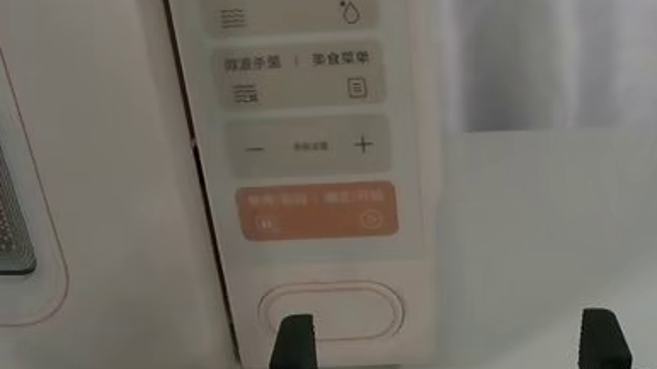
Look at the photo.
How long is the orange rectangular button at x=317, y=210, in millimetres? Around 58 millimetres, longest side.
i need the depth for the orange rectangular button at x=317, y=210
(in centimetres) I'd say 24.8 centimetres.
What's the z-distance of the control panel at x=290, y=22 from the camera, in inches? It's 8.7 inches away.
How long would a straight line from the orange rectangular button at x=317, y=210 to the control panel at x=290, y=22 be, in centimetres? Around 7.1 centimetres.
